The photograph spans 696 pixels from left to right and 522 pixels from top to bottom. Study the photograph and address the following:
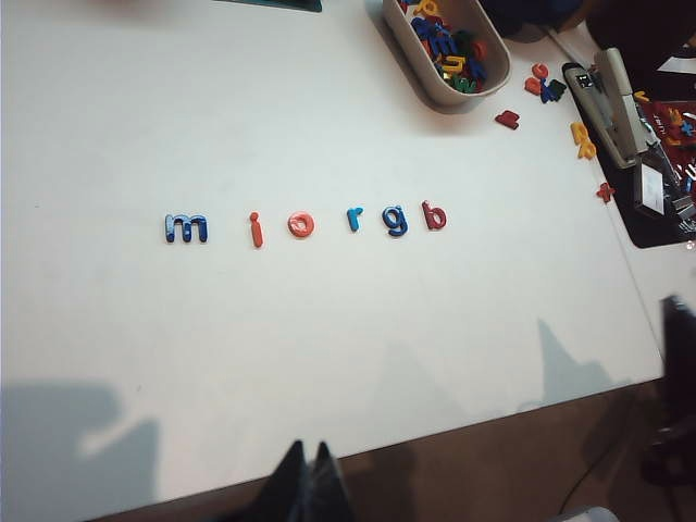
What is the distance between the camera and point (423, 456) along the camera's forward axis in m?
1.232

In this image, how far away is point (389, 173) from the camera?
54.0 centimetres

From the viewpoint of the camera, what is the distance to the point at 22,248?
38.3 cm

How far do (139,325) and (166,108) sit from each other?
0.687 feet

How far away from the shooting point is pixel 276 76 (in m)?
0.528

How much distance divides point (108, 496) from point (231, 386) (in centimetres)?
11.1

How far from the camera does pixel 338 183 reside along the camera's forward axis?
511 millimetres

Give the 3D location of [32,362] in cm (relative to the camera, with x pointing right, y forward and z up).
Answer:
(-23.6, 36.1, -7.3)

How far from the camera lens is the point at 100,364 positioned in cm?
37.6

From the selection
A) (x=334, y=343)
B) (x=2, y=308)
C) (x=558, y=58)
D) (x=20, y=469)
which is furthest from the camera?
(x=558, y=58)

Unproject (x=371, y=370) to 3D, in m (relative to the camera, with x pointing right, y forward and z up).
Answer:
(0.013, 0.454, -0.099)

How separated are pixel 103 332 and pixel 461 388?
32.1 centimetres

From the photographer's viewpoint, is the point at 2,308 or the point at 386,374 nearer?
the point at 2,308

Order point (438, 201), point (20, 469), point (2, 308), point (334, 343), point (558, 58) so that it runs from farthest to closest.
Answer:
point (558, 58), point (438, 201), point (334, 343), point (2, 308), point (20, 469)

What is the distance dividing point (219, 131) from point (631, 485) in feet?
5.034

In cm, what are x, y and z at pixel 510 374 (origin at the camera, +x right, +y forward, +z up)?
(15.7, 50.8, -11.5)

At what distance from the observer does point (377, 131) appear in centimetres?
55.4

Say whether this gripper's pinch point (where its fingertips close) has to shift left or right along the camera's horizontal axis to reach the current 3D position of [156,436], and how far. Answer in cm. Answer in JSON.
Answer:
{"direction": "left", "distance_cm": 14.2}

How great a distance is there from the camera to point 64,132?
0.426 metres

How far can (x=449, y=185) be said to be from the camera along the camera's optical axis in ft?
1.854

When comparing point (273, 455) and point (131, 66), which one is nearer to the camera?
point (273, 455)

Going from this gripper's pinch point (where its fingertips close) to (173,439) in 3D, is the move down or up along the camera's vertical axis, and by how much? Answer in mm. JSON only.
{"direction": "down", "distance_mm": 97}

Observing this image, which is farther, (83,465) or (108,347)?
(108,347)

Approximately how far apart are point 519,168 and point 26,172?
519mm

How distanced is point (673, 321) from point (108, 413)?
455 millimetres

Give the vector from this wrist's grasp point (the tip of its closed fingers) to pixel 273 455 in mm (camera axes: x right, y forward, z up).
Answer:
(-58, 304, -117)

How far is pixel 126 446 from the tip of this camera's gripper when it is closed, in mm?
328
